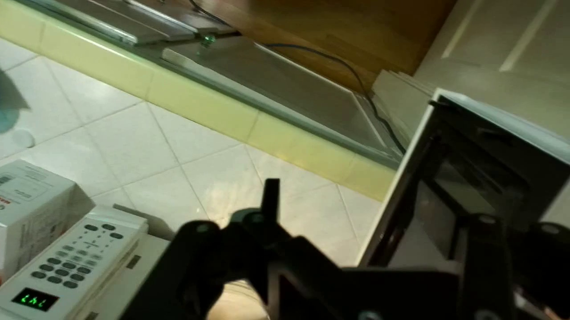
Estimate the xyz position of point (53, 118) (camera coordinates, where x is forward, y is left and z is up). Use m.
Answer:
(0.490, 0.350, 0.064)

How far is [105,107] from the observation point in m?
0.48

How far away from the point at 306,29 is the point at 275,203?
1.28m

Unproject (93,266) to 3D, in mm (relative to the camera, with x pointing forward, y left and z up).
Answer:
(412, 244, -133)

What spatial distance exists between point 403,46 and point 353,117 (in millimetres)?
692

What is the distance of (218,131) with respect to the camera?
48.0 cm

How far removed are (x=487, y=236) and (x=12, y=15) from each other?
580 millimetres

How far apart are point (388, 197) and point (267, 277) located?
367 millimetres

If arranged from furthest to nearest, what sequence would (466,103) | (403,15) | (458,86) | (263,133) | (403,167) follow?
(403,15) → (458,86) → (263,133) → (403,167) → (466,103)

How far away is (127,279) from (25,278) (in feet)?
0.39

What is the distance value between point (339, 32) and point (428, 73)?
375 mm

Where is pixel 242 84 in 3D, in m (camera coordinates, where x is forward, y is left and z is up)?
(0.550, 0.074, 0.129)

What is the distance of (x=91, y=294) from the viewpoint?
39.3cm

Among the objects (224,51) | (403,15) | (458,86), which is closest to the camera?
(224,51)

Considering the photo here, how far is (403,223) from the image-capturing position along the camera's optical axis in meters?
0.42

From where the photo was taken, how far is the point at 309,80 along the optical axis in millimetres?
1072

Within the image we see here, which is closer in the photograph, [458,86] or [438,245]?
[438,245]

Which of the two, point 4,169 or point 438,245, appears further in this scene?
point 4,169

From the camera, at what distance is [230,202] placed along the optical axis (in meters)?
0.53

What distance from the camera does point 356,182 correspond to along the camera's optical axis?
0.50 m

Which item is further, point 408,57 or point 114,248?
point 408,57

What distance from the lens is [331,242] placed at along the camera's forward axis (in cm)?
54.8

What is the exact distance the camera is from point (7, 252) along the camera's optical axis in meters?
0.44
